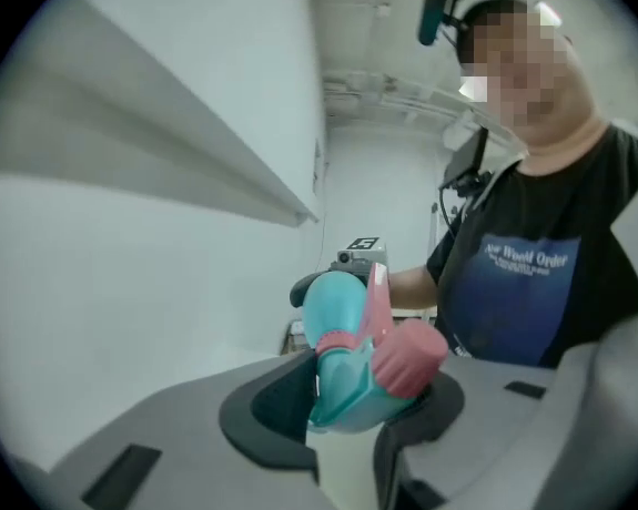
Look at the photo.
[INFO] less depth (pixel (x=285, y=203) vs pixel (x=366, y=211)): pixel (x=285, y=203)
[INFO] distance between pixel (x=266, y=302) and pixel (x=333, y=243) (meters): 1.52
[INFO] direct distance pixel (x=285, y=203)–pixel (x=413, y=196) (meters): 2.04
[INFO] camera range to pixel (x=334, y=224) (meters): 2.37
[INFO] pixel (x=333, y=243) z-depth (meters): 2.39
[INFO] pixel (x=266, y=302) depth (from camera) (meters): 1.04
